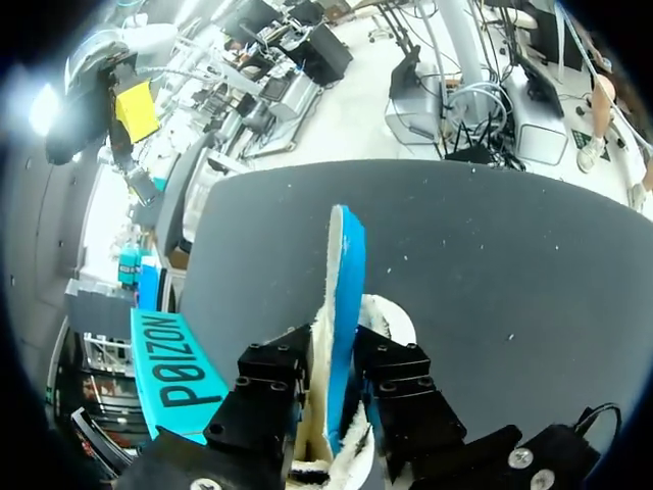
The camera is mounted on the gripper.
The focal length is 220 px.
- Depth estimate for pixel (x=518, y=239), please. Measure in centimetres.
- Estimated at 12.1 centimetres.
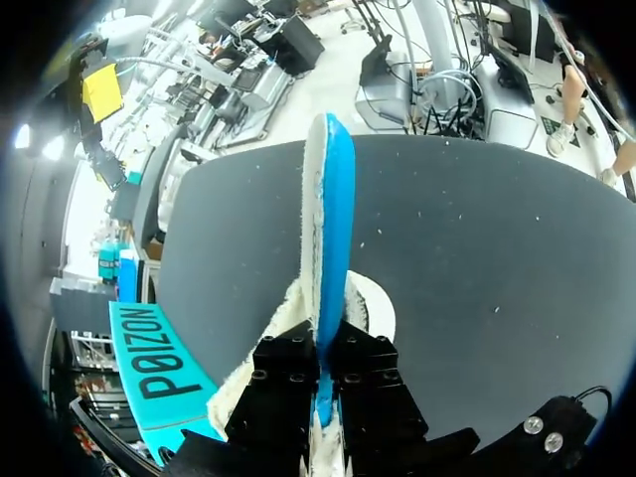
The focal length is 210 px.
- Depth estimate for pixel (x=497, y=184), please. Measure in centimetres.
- Estimated at 11.8 centimetres.
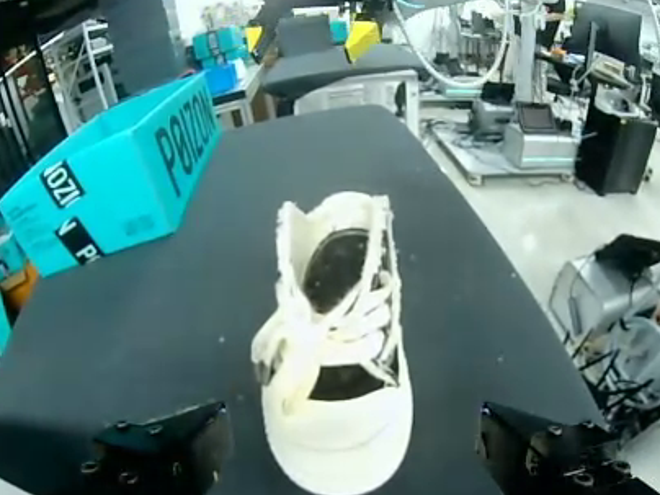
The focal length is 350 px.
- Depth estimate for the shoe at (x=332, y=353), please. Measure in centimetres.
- Estimated at 18.1 centimetres.
